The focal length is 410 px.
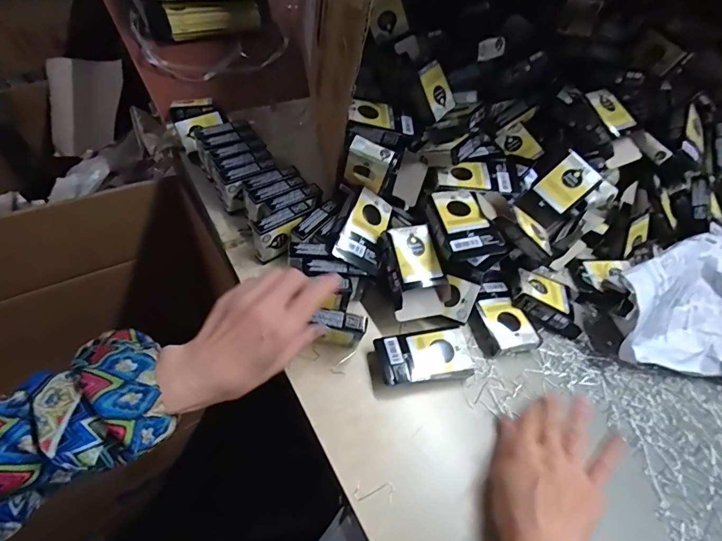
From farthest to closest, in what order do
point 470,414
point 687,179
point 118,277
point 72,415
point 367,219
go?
point 118,277 → point 687,179 → point 367,219 → point 470,414 → point 72,415

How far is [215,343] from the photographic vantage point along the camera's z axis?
31.8 centimetres

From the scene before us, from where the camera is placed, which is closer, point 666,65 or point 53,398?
point 53,398

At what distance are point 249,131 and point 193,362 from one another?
33.9cm

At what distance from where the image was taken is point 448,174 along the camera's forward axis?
0.495 meters

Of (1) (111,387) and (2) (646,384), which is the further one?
(2) (646,384)

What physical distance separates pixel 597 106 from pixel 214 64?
612mm

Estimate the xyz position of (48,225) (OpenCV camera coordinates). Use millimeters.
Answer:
(-447, -65, 568)

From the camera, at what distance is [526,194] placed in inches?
19.73

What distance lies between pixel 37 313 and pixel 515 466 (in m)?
0.747

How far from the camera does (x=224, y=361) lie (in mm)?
313

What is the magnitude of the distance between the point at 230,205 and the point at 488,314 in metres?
0.341

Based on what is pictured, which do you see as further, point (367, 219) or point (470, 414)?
point (367, 219)

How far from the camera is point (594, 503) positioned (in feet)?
1.138

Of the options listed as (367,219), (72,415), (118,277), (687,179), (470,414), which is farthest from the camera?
(118,277)

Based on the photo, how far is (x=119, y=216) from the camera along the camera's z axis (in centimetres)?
63.0

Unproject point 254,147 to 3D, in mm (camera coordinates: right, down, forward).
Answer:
(-136, -156, 515)

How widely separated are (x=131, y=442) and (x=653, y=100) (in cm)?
75.3

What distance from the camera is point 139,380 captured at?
29.0cm

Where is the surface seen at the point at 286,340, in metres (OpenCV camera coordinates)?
(-0.062, 0.058, 0.337)

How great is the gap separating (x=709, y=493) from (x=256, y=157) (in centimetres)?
60.2

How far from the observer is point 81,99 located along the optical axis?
1023 mm

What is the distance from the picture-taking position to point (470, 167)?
0.505 meters
